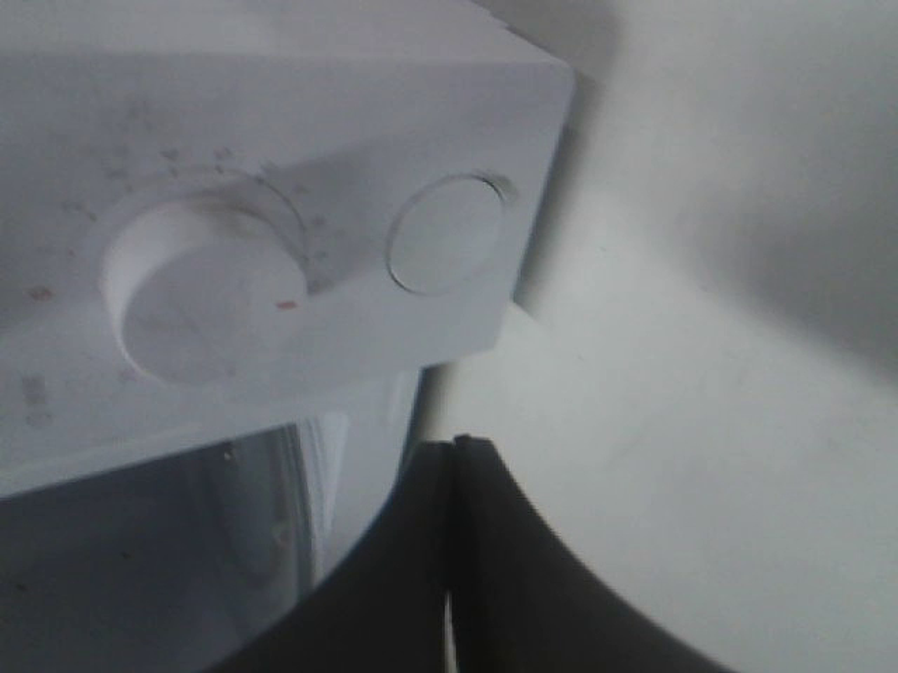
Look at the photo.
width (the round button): 36 millimetres
